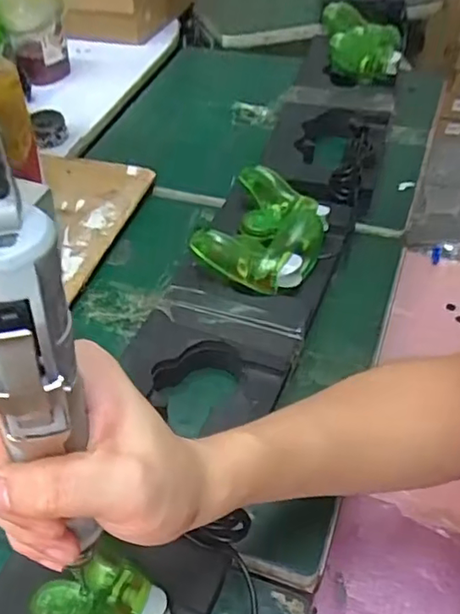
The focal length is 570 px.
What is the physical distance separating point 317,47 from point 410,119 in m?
0.260

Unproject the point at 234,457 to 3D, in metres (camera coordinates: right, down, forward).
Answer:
(0.002, 0.073, 0.269)

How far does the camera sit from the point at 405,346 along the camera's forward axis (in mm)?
689

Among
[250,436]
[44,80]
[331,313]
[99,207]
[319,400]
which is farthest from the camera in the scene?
[44,80]

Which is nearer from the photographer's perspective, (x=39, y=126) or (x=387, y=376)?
(x=387, y=376)

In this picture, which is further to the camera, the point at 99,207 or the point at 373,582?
the point at 99,207

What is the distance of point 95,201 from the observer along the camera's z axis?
65.1 centimetres

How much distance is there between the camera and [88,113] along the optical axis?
3.174 ft

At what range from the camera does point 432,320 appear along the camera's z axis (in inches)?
28.10

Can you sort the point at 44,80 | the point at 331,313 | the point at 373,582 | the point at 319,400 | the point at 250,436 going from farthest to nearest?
1. the point at 44,80
2. the point at 331,313
3. the point at 373,582
4. the point at 319,400
5. the point at 250,436

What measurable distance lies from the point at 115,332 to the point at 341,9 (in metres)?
0.592

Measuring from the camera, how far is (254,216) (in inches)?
23.41

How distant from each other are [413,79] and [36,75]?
1.745ft

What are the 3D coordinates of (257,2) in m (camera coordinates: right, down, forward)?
(0.039, -0.582, 1.303)

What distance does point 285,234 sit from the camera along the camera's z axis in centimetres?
53.8

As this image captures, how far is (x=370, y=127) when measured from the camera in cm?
75.8

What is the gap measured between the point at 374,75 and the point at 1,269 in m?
0.783

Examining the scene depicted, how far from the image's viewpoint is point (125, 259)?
0.606 m

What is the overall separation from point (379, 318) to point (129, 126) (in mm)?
472

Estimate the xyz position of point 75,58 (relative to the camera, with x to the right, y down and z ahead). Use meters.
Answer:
(-0.261, -0.397, 1.011)

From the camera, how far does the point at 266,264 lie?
20.48 inches

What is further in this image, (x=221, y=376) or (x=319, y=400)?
(x=221, y=376)

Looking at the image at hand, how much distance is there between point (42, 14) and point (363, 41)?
0.397 metres
